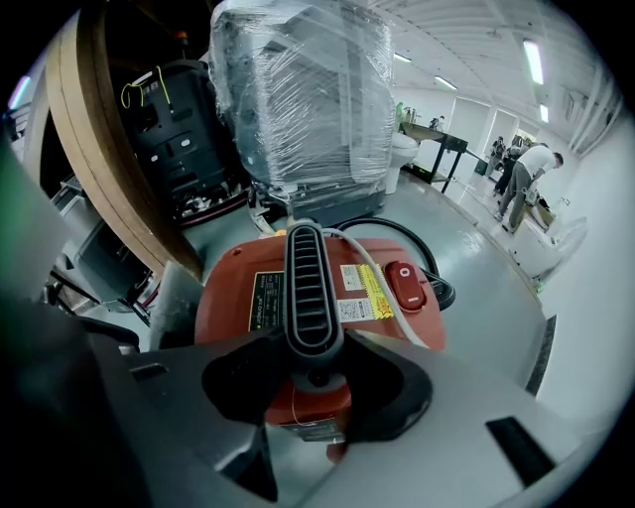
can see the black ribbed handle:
yes
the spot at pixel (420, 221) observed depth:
86.8 cm
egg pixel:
can't see any egg
